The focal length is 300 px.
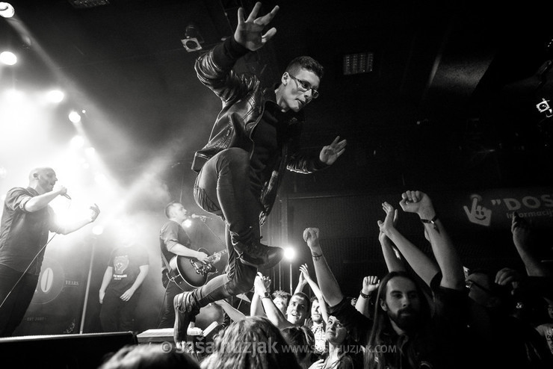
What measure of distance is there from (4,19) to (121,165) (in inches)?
151

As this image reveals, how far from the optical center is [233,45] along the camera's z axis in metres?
1.75

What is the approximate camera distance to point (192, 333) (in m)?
2.61

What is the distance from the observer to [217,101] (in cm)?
625

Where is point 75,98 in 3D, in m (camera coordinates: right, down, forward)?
(-4.08, -1.76, 6.14)

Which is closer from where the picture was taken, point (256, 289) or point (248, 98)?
point (248, 98)

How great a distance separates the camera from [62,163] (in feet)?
22.1

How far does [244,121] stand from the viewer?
2115 millimetres

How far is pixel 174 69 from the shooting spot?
550 cm

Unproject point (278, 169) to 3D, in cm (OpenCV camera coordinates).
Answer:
(1, -12, 235)

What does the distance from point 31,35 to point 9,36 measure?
0.39m

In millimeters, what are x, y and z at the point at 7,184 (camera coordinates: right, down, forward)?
(-5114, -7, 5734)

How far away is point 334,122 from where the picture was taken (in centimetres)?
689

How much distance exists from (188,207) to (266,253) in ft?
17.0

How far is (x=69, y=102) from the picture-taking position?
20.3 feet

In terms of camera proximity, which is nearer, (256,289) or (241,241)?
(241,241)

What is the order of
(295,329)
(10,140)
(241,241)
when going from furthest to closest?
(10,140) → (295,329) → (241,241)

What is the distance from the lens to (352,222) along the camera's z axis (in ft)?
22.8

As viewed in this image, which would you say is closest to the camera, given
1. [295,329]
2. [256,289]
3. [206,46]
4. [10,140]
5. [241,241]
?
[241,241]

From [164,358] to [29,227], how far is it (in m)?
4.35

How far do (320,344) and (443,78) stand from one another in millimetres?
4778

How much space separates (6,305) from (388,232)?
14.3 ft

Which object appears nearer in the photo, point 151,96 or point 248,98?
point 248,98
